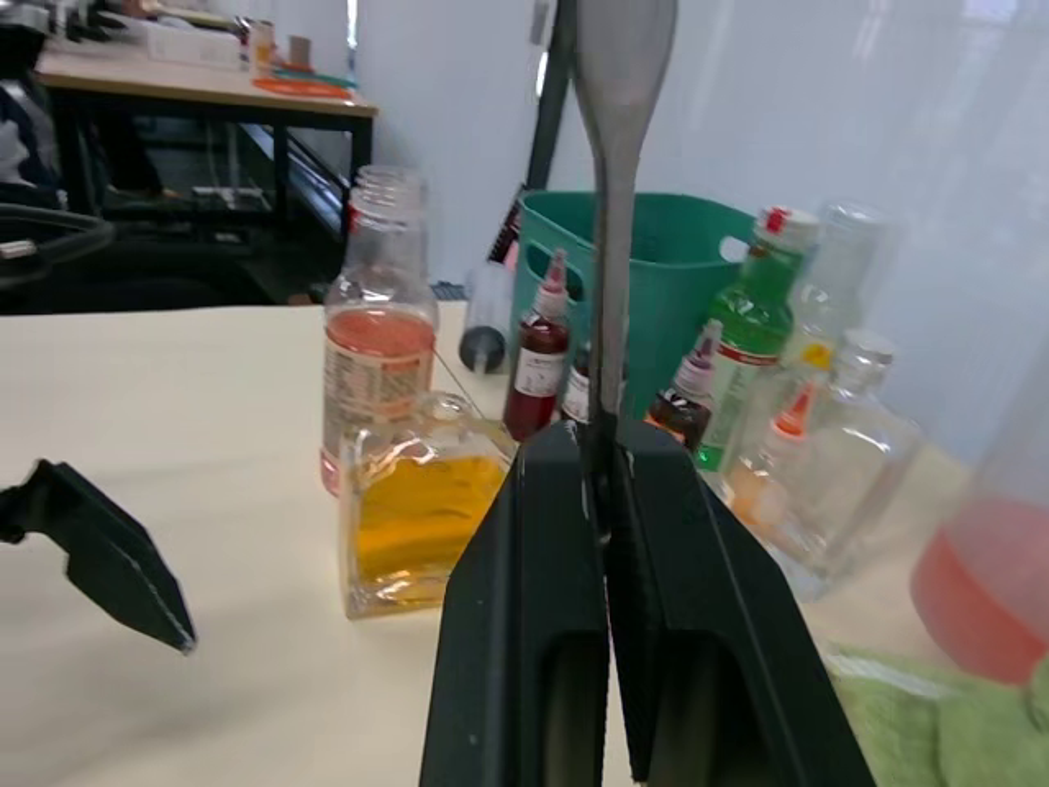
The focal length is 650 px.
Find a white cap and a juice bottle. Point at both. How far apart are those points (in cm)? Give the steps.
White cap: at (789, 228), depth ≈ 41.1 cm
Juice bottle: at (381, 304), depth ≈ 33.5 cm
Gap in the image plane ≈ 25.1 cm
Depth gap = 41.1 - 33.5 = 7.6 cm
Distance = √(gap in the image plane² + depth gap²) = √(25.1² + 7.6²) = 26.2 cm
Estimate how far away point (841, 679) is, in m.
0.323
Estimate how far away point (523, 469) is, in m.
0.076
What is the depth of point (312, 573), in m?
0.339
